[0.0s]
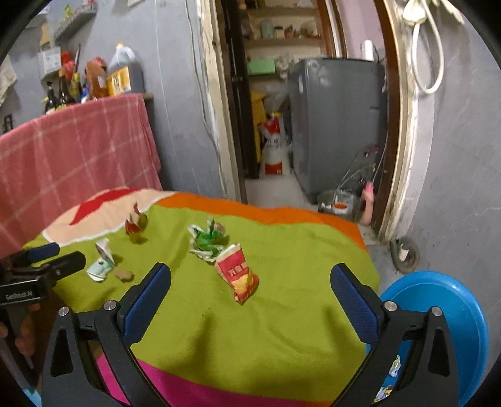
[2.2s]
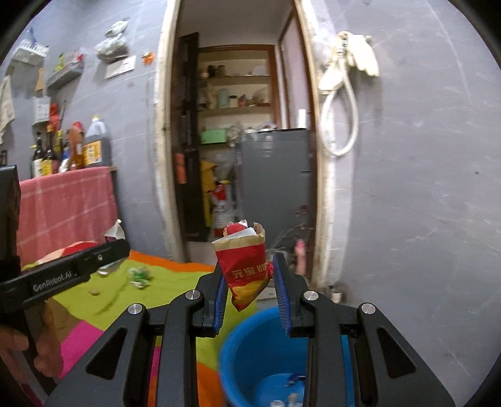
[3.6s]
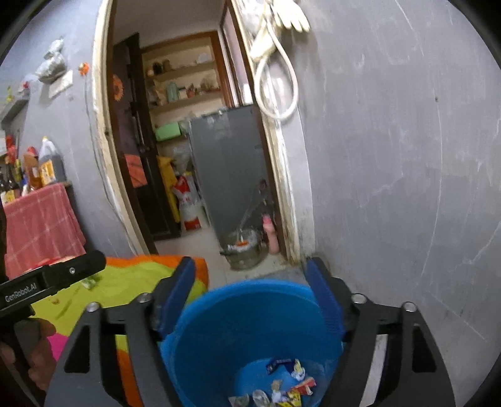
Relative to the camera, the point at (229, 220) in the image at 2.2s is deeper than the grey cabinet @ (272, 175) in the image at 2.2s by 0.588 meters.
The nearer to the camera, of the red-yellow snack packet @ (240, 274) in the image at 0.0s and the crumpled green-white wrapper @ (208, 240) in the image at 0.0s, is the red-yellow snack packet.
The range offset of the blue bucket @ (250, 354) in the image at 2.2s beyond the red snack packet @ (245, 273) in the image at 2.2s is 0.201 meters.
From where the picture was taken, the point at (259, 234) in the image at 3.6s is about 1.093 meters away.
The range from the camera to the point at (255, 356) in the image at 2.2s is 0.316 meters.
